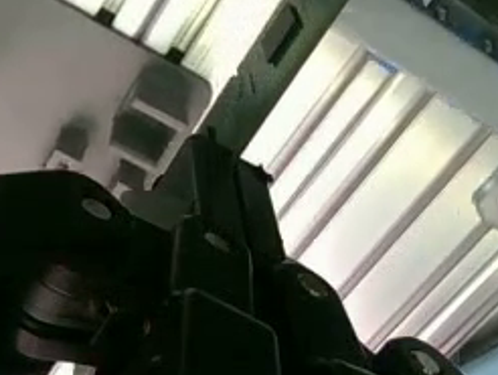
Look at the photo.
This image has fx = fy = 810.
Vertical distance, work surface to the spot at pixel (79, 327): 12 in
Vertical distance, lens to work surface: 15 in
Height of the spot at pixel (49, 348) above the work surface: 12 in
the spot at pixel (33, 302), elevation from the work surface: 12 in
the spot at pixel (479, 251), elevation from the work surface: 0 in
